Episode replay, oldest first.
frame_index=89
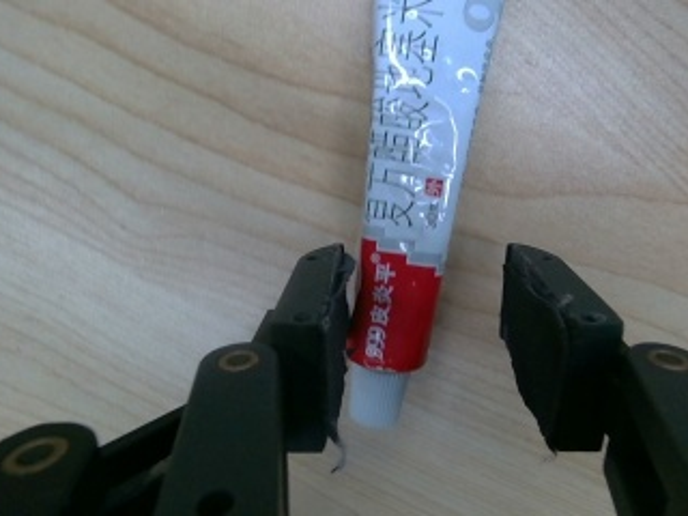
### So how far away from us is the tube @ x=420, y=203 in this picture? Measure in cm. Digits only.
9.6

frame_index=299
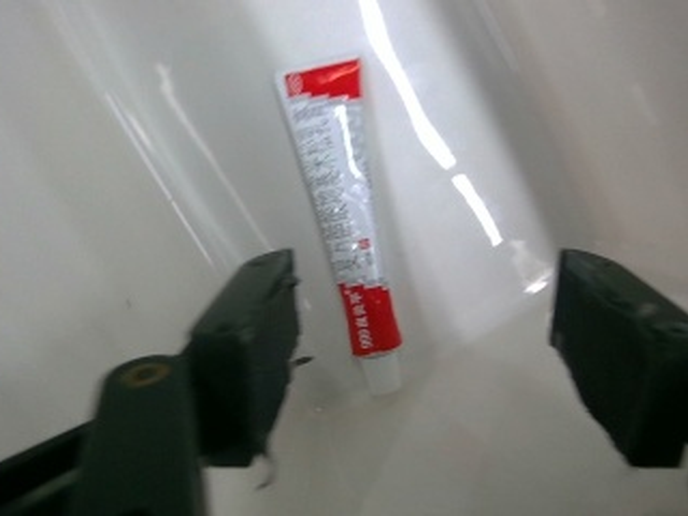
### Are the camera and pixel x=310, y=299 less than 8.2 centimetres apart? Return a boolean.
false

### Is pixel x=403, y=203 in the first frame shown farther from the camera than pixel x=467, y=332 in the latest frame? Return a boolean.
false

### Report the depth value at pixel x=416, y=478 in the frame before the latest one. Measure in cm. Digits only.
14.0

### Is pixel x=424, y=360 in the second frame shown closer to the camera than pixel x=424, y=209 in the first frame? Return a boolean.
false

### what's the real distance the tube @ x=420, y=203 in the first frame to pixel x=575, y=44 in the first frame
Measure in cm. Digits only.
5.1

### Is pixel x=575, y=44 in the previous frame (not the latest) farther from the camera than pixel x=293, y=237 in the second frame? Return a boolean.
false

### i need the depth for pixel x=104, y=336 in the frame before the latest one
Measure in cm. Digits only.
13.1

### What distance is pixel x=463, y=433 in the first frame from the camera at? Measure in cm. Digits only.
13.4

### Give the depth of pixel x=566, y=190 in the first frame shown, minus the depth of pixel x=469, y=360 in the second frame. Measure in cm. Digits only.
-9.1

